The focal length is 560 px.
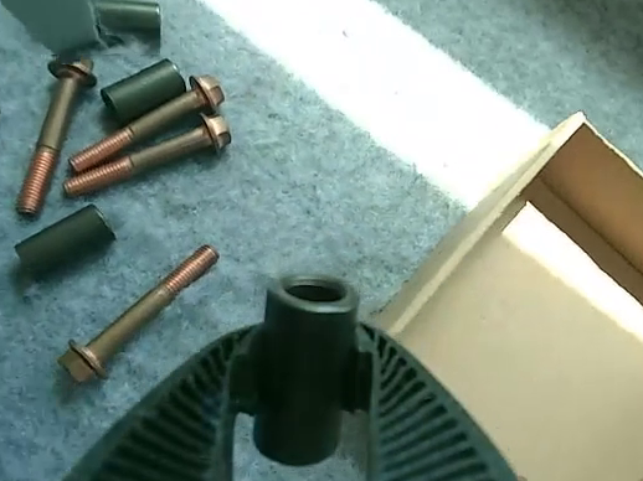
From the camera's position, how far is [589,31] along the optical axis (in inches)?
14.06

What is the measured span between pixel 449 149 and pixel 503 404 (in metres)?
0.133

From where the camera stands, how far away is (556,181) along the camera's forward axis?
0.982ft

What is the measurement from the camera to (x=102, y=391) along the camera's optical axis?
22.3 cm

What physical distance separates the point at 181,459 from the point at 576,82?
1.106 ft

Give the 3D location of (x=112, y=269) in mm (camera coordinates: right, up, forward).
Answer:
(-88, -12, 239)

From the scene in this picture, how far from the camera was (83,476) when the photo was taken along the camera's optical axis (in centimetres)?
8.0

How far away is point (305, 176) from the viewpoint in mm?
275

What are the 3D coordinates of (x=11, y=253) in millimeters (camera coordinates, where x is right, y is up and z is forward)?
(-126, -5, 232)

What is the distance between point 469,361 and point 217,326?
0.118 meters

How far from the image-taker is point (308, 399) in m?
0.107

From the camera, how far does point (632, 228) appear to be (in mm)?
287

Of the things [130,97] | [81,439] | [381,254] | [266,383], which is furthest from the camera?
[381,254]

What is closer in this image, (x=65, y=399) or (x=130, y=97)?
(x=65, y=399)

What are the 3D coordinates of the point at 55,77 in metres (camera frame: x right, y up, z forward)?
(-0.122, 0.075, 0.259)

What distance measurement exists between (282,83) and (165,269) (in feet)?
0.373

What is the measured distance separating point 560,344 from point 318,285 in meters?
0.205

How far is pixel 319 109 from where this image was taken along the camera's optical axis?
289 mm

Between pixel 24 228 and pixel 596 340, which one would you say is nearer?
pixel 24 228

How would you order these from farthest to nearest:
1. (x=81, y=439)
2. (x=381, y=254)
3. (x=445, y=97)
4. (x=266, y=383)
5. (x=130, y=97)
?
(x=445, y=97) → (x=381, y=254) → (x=130, y=97) → (x=81, y=439) → (x=266, y=383)

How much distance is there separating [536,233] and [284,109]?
5.82 inches

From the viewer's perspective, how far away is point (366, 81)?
0.302m

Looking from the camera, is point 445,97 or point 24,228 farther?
point 445,97
